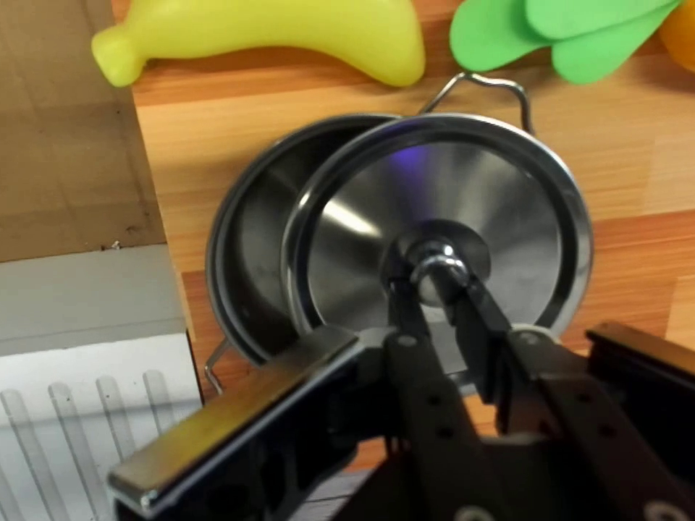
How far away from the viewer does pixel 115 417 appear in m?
0.235

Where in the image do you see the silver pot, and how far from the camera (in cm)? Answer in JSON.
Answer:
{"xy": [253, 245], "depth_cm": 17.4}

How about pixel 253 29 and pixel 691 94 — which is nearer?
pixel 253 29

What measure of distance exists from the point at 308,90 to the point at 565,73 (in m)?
0.082

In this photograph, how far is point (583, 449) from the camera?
80mm

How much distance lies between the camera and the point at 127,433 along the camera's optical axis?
0.784ft

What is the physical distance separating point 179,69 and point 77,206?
0.538 feet

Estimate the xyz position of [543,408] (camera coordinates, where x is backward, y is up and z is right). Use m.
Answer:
(-0.097, -0.027, 0.036)

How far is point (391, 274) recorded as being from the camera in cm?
16.9

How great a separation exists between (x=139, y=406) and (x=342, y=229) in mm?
134

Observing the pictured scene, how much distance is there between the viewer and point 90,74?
0.872 feet

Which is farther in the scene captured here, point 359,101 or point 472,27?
point 359,101

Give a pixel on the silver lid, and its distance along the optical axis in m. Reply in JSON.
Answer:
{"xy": [434, 180], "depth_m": 0.163}

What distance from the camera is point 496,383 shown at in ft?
0.431

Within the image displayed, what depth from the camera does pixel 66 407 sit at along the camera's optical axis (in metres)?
0.232

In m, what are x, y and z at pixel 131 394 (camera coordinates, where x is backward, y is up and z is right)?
(-0.231, -0.058, -0.093)

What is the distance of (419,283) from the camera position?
0.528 feet

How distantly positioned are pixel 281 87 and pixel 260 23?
0.102ft

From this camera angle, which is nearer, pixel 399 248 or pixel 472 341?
pixel 472 341
